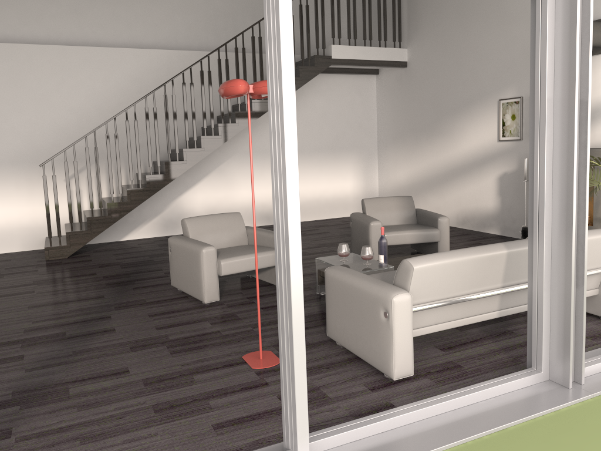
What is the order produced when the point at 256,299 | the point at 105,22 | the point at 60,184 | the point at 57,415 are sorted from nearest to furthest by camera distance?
the point at 57,415, the point at 256,299, the point at 60,184, the point at 105,22

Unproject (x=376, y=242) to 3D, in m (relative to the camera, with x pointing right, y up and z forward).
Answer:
(0.84, -0.41, 5.73)

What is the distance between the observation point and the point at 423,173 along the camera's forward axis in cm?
896

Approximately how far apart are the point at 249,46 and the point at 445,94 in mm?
3893

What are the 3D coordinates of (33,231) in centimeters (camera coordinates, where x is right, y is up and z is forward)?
(-398, -39, 774)

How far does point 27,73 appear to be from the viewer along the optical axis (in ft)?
24.7

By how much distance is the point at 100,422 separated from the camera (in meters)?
2.70

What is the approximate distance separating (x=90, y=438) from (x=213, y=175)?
6.51 meters

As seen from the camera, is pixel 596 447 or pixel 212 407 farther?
pixel 212 407

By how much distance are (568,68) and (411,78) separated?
21.5ft

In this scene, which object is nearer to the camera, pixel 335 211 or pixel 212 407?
pixel 212 407

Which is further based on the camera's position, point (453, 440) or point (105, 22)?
point (105, 22)

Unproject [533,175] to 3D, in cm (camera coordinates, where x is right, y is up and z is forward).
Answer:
(131, 17, 292)

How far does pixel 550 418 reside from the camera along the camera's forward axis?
8.42 feet

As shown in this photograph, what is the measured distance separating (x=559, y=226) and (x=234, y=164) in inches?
265

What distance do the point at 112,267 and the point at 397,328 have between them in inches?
175

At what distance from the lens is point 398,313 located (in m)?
2.94

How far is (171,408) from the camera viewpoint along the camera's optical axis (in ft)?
9.26

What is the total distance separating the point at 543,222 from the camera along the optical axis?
2.82 metres

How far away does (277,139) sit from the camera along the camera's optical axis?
2108 millimetres

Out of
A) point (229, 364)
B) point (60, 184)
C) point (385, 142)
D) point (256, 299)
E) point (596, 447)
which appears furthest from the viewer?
point (385, 142)

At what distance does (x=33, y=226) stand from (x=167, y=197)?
202cm

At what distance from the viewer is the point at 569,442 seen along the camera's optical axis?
93.1 inches
